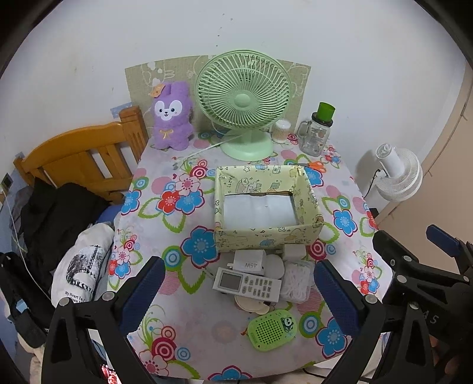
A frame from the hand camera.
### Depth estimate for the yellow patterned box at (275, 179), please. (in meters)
The yellow patterned box at (275, 179) appears at a camera distance of 0.41 meters.

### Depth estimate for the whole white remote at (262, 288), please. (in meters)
The whole white remote at (262, 288) appears at a camera distance of 0.30 meters.

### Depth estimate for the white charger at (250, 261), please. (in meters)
The white charger at (250, 261) appears at a camera distance of 0.32 meters.

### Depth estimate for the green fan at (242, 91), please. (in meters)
The green fan at (242, 91) appears at a camera distance of 0.32 meters.

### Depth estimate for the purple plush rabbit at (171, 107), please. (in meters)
The purple plush rabbit at (171, 107) appears at a camera distance of 0.45 meters.

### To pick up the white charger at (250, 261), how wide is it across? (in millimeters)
The span of the white charger at (250, 261) from edge to edge is 60 millimeters.

